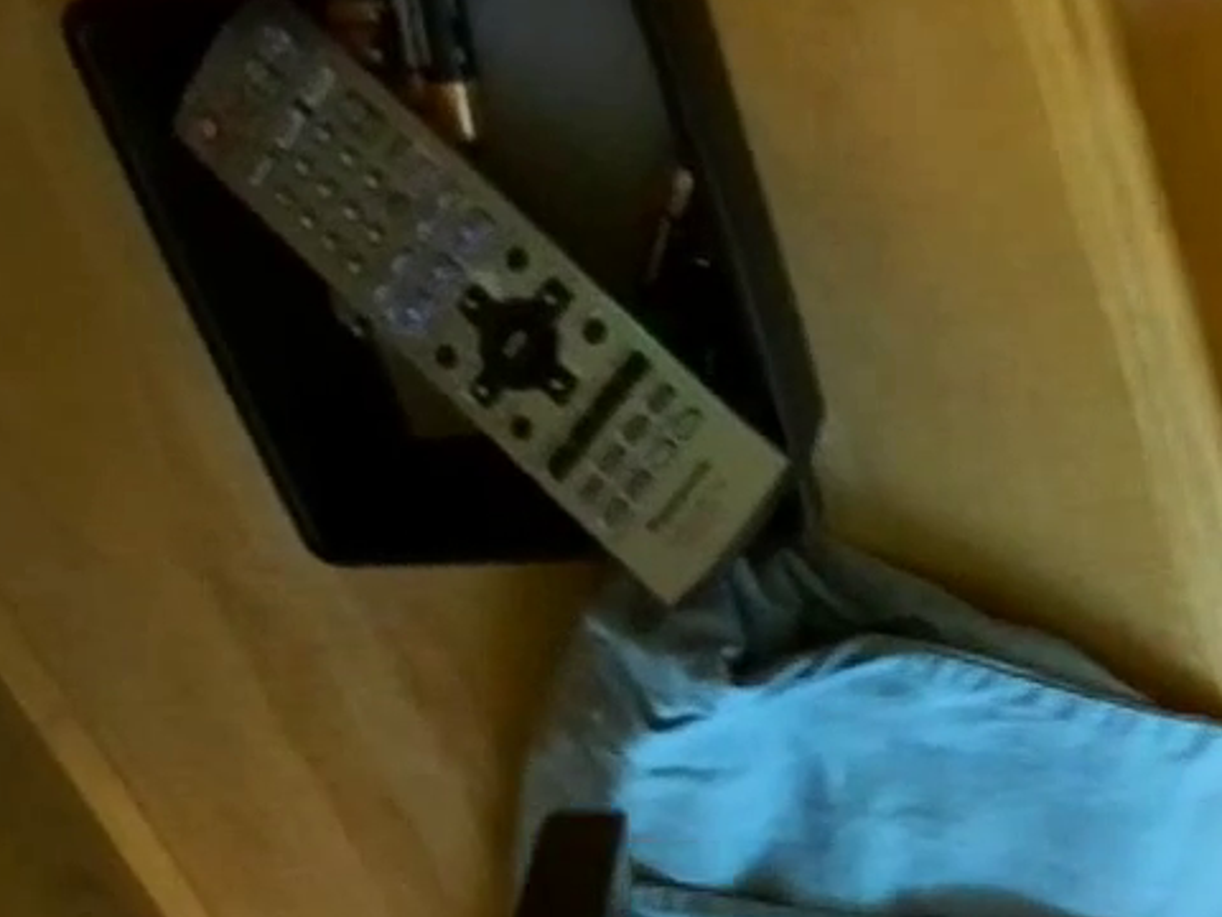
(1) wondering how long the grey remote at (469, 301) is
(in millimeters)
Don't guess: give "N/A" if it isn't shown.
Solution: 190 mm.
(2) Where in the image do you see the black tray, and how far from the camera (in millimeters)? Don't guess: give "N/A" if it isn't shown.
Solution: (731, 161), 465 mm
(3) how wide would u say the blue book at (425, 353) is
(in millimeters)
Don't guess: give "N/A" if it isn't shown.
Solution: N/A
